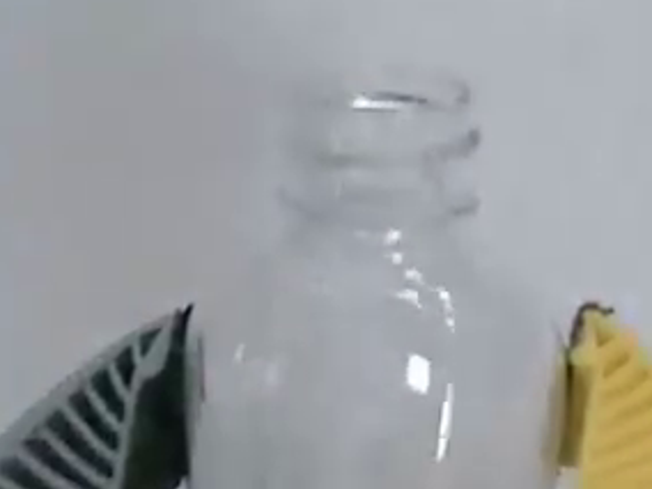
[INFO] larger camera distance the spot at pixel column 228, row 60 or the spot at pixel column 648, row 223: spot at pixel column 228, row 60
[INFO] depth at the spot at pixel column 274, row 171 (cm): 27.7
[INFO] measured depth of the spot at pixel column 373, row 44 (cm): 27.2
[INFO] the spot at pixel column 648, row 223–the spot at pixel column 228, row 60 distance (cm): 12.0
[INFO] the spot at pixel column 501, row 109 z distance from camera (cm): 26.0
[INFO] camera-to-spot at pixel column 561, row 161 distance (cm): 25.4
